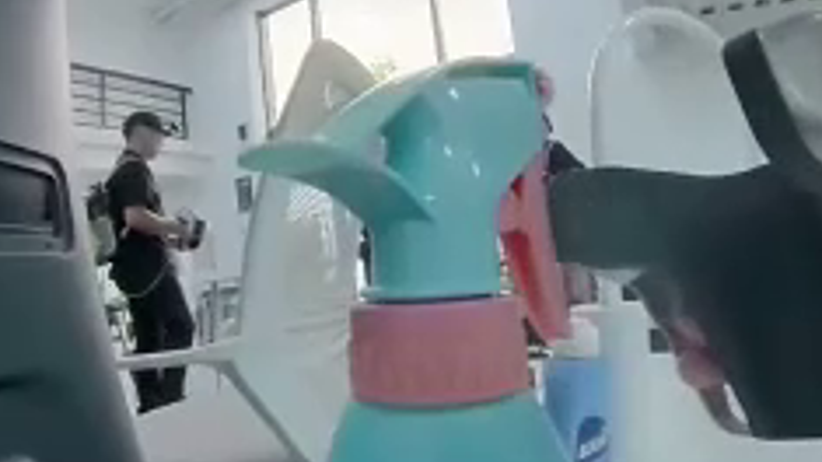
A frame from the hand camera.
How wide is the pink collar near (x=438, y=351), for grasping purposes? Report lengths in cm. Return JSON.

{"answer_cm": 1.9}

